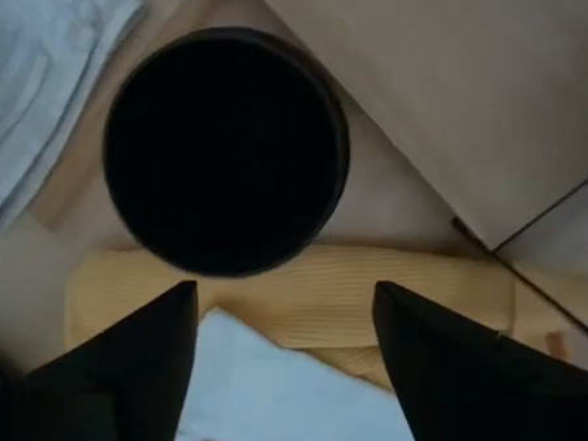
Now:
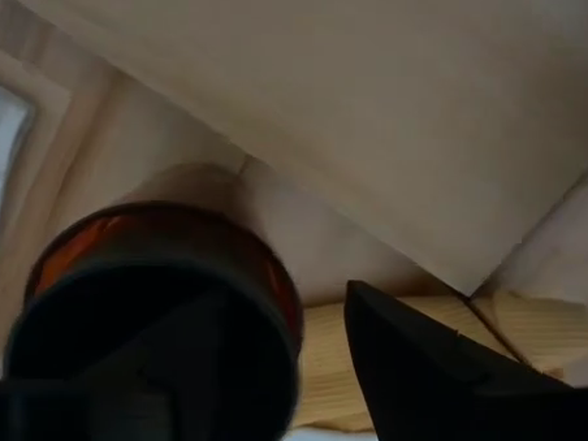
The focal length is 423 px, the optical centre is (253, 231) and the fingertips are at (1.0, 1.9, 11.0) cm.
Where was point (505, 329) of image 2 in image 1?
[517, 293]
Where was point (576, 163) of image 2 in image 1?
out of view
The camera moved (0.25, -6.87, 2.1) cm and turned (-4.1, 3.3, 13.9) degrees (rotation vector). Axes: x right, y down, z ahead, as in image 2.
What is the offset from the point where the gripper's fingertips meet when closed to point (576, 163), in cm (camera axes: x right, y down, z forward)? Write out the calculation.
Match in image 1: out of view, so can't triangulate
Estimated depth ~ 19.9 cm
Right of the camera ~ 15.4 cm
Down from the camera ~ -3.3 cm
From the fingertips = (right, down, depth) - fingertips = (15.4, -3.3, 19.9) - (1.0, 1.9, 11.0) = (14.4, -5.2, 8.9) cm
Would closing now pinch that exact spot? no
